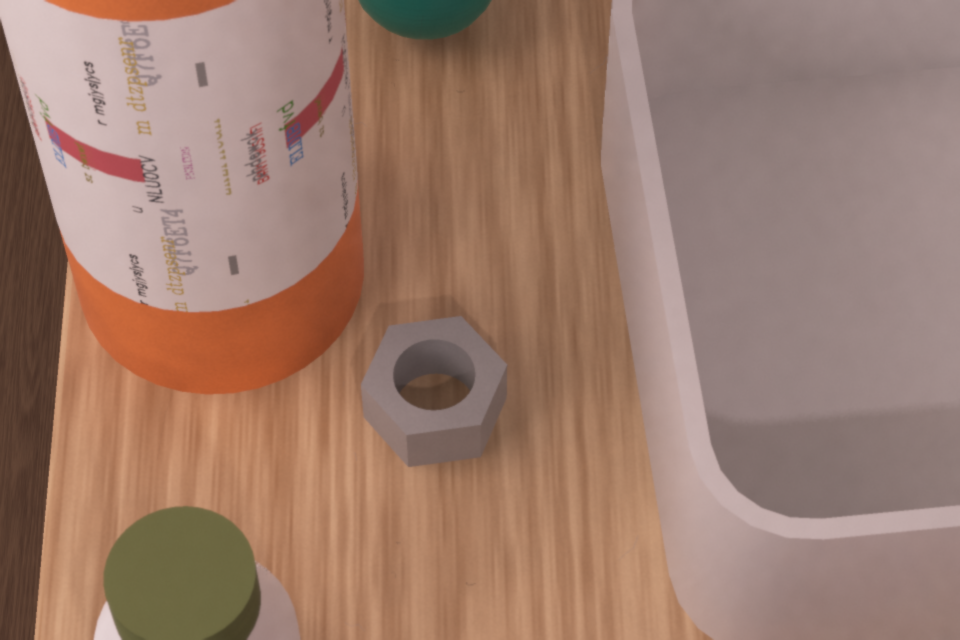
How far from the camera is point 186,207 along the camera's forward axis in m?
0.52

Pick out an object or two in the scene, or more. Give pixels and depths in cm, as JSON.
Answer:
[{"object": "nut", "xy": [426, 357], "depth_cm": 58.7}]

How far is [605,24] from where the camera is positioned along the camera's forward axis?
65.5 cm

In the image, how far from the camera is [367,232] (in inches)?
24.31

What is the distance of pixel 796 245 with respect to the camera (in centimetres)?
61.1

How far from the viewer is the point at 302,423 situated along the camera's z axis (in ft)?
1.92

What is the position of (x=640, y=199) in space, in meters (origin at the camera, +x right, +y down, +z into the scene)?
(0.039, -0.029, 0.553)

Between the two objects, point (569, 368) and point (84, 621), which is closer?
point (84, 621)

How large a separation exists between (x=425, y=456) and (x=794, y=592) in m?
0.10

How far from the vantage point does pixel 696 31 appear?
61.7 cm

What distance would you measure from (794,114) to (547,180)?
7.1cm

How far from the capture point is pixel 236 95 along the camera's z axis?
49.0 cm

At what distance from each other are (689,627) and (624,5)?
15.5 cm

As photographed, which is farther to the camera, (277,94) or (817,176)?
(817,176)

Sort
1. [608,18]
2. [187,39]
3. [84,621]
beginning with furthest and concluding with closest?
[608,18]
[84,621]
[187,39]

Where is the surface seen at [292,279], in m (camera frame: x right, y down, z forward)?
(-0.046, -0.010, 0.559)

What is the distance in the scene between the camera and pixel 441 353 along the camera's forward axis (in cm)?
58.5

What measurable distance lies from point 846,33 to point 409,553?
0.19 metres
